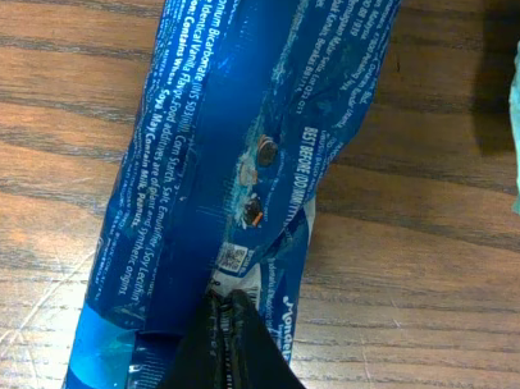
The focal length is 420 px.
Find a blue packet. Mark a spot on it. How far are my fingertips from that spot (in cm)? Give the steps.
Where the fingertips would meet: pixel (211, 331), depth: about 9.5 cm
Blue packet: pixel (277, 19), depth: about 8.0 cm
Ahead = object depth - fingertip depth = 8.0 - 9.5 = -1.5 cm
Right of the fingertips: about 1.3 cm
Down from the fingertips: about -6.5 cm
Straight-line distance = sqrt(ahead^2 + right^2 + down^2) = sqrt((-1.5)^2 + 1.3^2 + (-6.5)^2) = 6.8 cm
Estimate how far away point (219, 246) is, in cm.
8.8
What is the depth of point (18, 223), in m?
0.117
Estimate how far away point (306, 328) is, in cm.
11.6
